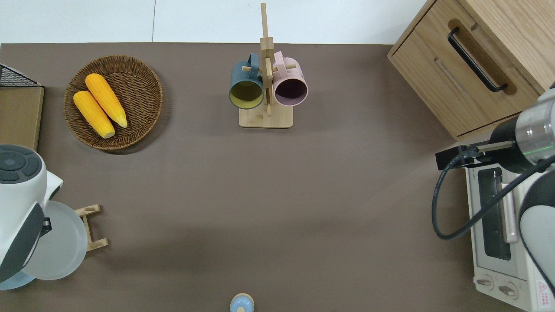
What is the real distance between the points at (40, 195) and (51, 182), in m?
0.110
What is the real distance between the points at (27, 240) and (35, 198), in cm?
6.1
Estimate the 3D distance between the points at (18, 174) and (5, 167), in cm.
1.6
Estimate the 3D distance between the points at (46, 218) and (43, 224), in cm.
1.4
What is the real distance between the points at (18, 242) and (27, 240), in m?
0.012
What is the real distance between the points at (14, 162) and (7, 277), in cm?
14.9
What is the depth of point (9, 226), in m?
0.379
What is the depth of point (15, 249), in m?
0.380
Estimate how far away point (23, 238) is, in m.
0.390
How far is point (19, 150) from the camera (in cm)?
40.7
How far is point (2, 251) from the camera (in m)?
0.369
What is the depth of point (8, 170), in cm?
38.3
